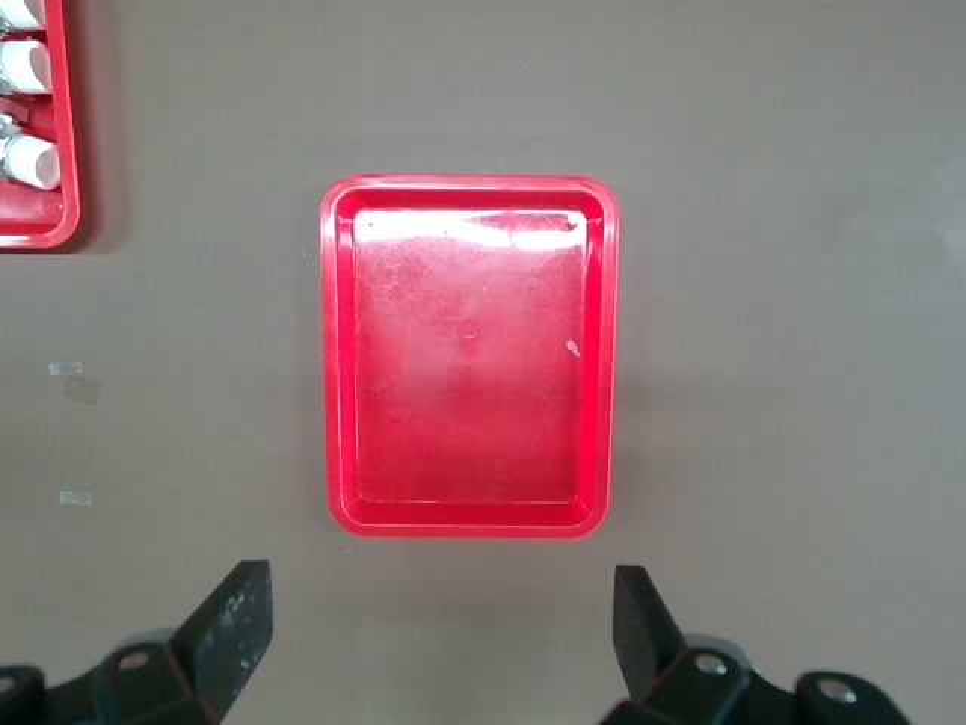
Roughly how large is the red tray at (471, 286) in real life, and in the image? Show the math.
Actual size ≈ 32.8 cm
Edge pixels: (466, 535), (470, 177)
Size in the image = sqrt((470 - 466)^2 + (535 - 177)^2) = 358 px
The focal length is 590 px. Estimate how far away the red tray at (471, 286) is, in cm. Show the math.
Distance = focal length * actual size / size in the image = 590 * 32.8 / 358 = 54.1 cm
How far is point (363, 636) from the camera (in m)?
0.600
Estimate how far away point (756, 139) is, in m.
0.533
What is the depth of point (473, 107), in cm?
53.1
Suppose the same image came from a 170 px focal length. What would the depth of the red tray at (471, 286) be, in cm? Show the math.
Distance = focal length * actual size / size in the image = 170 * 32.8 / 358 = 15.6 cm
